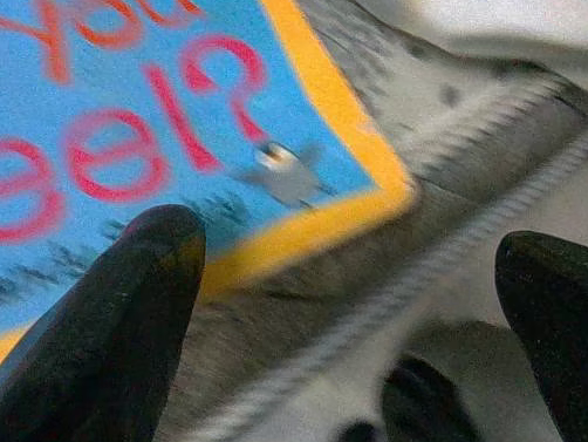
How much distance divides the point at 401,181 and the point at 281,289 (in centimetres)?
4.2

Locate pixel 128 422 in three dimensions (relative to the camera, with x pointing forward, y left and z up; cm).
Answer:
(6.9, 2.3, -2.8)

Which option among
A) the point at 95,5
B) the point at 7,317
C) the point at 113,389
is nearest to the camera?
the point at 113,389

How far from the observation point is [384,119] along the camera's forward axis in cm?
13.6

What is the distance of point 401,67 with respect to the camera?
143 millimetres

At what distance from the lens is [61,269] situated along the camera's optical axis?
0.345 ft

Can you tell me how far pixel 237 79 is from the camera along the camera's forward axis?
12.8 cm

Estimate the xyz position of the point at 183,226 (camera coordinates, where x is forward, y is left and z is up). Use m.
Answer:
(0.091, 0.021, -0.001)

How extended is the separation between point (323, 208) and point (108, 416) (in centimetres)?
7.0

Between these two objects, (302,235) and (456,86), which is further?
(456,86)

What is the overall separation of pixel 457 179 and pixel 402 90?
0.103 ft

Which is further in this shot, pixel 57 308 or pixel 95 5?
pixel 95 5

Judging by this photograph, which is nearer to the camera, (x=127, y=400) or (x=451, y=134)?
(x=127, y=400)

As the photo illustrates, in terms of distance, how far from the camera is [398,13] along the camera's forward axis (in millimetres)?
137

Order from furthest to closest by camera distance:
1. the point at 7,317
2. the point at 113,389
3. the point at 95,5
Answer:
the point at 95,5 → the point at 7,317 → the point at 113,389

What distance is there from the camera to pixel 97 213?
0.110 metres

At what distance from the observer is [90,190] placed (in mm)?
112

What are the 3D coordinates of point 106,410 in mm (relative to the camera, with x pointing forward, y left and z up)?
(63, 24, -24)

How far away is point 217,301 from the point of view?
110 millimetres

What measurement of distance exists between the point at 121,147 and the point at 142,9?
0.043 m

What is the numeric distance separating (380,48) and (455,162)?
42 mm

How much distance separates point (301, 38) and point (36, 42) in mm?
69

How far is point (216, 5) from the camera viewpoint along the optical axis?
0.136m
